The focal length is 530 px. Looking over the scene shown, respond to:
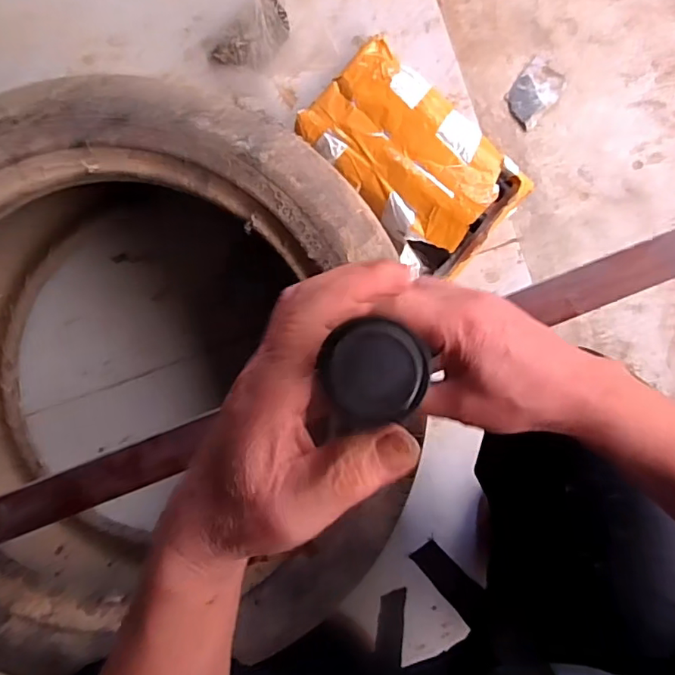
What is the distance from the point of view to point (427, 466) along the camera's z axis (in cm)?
74.7

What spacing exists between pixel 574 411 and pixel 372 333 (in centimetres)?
17.1

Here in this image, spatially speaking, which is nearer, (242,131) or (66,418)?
(242,131)

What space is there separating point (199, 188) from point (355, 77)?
285 millimetres

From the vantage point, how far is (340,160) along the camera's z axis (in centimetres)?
69.3

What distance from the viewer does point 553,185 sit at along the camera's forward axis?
82.7 centimetres

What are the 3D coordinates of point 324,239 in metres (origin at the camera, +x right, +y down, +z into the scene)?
(-0.011, -0.093, 0.512)

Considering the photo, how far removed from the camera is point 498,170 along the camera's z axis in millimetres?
681

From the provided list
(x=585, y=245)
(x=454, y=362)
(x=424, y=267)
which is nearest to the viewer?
(x=454, y=362)

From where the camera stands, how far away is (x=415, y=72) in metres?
0.70

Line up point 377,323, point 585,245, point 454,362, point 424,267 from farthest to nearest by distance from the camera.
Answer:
1. point 585,245
2. point 424,267
3. point 454,362
4. point 377,323

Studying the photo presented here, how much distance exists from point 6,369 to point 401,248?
547mm

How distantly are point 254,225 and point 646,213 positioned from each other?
62.5cm

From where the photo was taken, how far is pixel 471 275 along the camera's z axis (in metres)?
0.73

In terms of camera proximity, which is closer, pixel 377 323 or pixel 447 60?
pixel 377 323

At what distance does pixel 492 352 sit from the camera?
287 mm

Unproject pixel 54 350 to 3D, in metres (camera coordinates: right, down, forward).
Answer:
(-0.385, 0.019, 0.755)

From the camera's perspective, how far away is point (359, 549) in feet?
1.73

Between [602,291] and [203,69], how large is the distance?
607 mm

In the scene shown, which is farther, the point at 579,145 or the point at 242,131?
the point at 579,145

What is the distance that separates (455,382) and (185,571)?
0.17 m

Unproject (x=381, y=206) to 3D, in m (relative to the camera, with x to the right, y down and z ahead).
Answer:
(0.059, -0.169, 0.694)

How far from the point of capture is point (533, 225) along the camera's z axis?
32.21 inches
